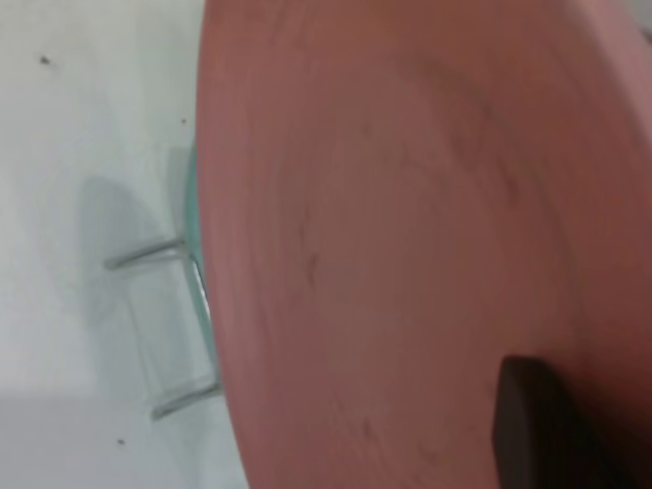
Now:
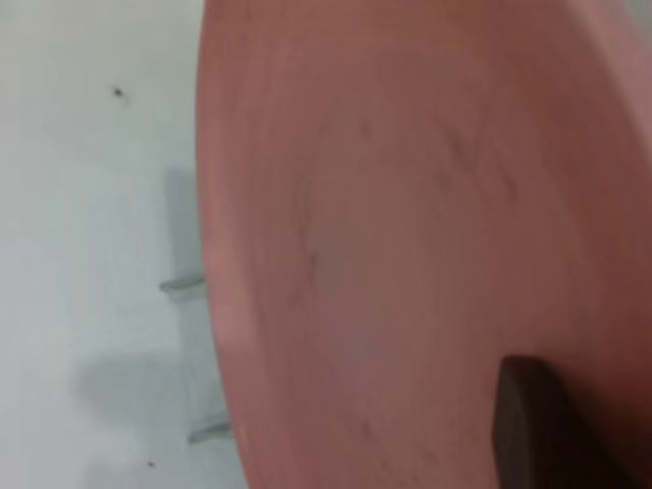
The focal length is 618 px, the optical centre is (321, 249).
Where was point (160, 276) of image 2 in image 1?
[103, 253]
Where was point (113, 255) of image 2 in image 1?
[54, 231]
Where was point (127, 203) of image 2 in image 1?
[64, 176]
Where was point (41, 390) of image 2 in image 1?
out of view
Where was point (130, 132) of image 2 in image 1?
[60, 103]
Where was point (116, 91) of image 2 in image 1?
[42, 59]
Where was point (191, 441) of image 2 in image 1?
[153, 418]
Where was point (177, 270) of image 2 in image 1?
[123, 244]
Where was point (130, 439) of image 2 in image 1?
[90, 421]
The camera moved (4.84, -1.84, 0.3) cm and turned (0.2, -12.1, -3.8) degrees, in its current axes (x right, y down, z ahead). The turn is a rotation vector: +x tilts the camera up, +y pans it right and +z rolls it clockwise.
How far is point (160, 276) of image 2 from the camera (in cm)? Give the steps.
In image 1: (103, 253)
Lens distortion: small
Corrected for the turn = (103, 253) rotated by (-0.2, 12.1, 3.8) degrees = (242, 245)
Parallax in x = 242 − 160 = 82 px
Pixels from centre = 242 − 321 = -79 px
Depth = (focal length × move right − pixels from centre × move ahead) ÷ parallax = (618 × 4.84 − (-79) × 0.3) ÷ 82 = (2991.12 − (-23.7)) ÷ 82 = 3014.82 ÷ 82 = 36.8 cm
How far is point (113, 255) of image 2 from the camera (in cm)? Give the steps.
In image 1: (54, 231)
Lens distortion: small
Corrected for the turn = (54, 231) rotated by (-0.2, 12.1, 3.8) degrees = (199, 222)
Parallax in x = 199 − 113 = 86 px
Pixels from centre = 199 − 321 = -122 px
Depth = (focal length × move right − pixels from centre × move ahead) ÷ parallax = (618 × 4.84 − (-122) × 0.3) ÷ 86 = (2991.12 − (-36.6)) ÷ 86 = 3027.72 ÷ 86 = 35.2 cm
